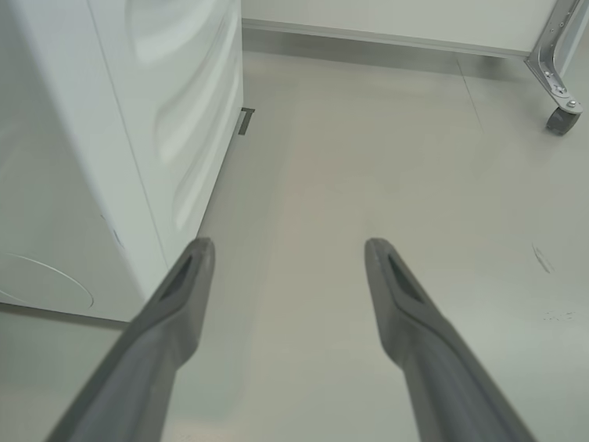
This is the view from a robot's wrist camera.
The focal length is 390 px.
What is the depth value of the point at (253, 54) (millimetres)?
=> 862 millimetres.
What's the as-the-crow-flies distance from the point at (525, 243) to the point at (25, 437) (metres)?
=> That's roughly 0.636 metres.
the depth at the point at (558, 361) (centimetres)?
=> Looks like 44.4 centimetres.
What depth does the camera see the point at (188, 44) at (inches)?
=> The depth is 13.7 inches.
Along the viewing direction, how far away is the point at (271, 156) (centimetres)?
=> It's roughly 62.9 centimetres from the lens.
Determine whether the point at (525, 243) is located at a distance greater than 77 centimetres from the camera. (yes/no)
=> No
